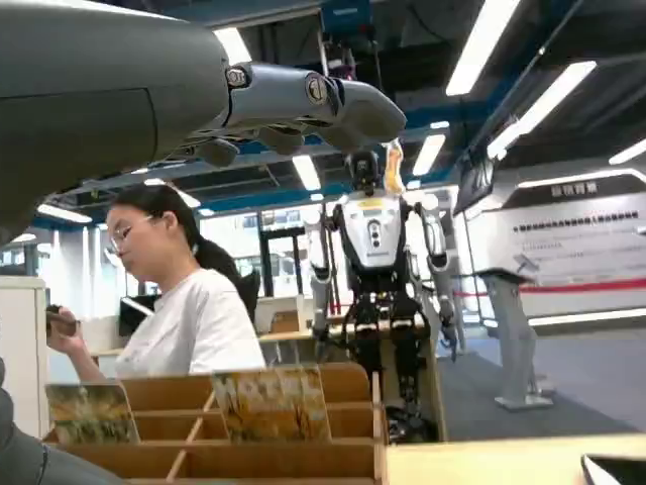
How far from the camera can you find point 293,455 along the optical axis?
205 mm

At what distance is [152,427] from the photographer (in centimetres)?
24.0

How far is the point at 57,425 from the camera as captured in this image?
0.222 meters

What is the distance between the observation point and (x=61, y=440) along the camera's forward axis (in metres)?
0.224

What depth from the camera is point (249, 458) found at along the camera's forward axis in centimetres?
20.8

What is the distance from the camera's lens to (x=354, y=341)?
5.534 feet

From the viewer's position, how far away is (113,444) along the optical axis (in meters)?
0.220

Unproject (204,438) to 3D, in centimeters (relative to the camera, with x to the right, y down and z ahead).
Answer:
(-6.5, 10.8, 23.5)

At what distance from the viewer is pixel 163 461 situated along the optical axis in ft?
0.701

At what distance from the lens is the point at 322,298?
1.666m
